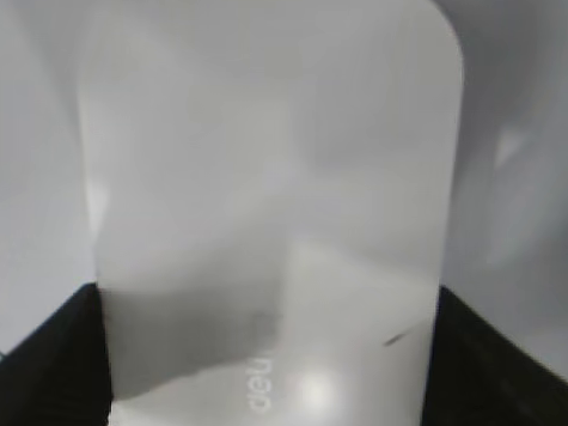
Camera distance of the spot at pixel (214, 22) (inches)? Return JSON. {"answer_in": 3.6}
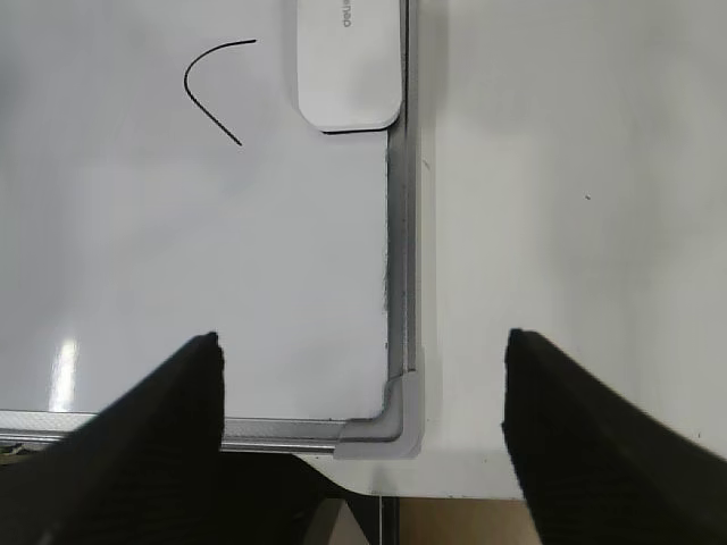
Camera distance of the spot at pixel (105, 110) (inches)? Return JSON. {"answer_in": 14.2}
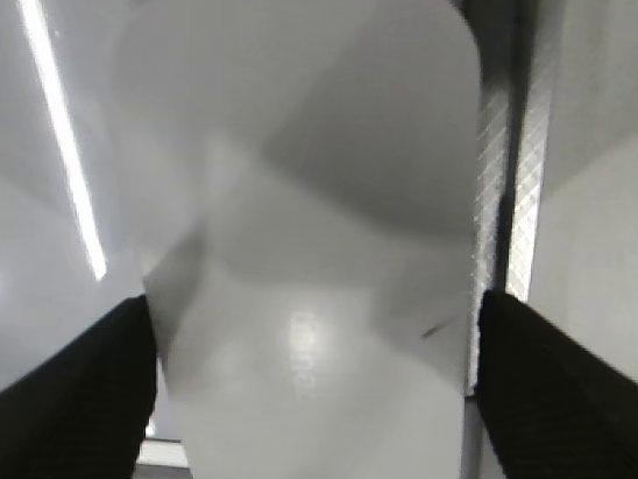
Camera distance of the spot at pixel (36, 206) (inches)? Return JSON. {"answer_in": 5.7}
